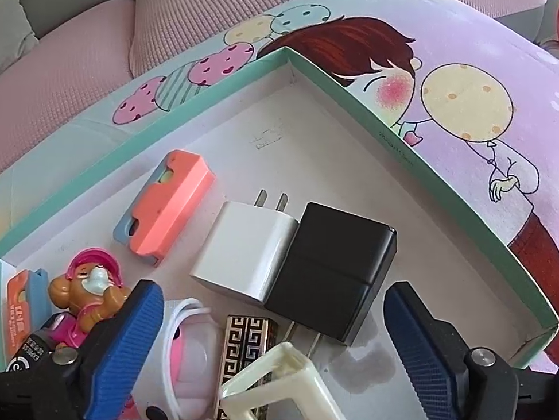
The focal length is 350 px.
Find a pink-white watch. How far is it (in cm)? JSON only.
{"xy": [183, 358], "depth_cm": 14.3}
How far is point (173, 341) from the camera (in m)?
0.137
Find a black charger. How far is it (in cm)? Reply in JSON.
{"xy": [333, 272], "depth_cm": 13.8}
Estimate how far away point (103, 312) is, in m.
0.142
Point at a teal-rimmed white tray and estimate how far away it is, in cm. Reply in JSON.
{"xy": [435, 180], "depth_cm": 14.9}
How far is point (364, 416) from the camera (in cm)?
12.5
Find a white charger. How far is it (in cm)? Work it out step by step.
Pixel: (243, 249)
Endpoints: (224, 293), (264, 207)
Span in pixels = sqrt((264 - 224)^2 + (293 - 207)^2) = 95 px
Actual span ≈ 4.4 cm
Distance from the camera = focal length * actual span / span in pixels = 350 * 4.4 / 95 = 16.2 cm
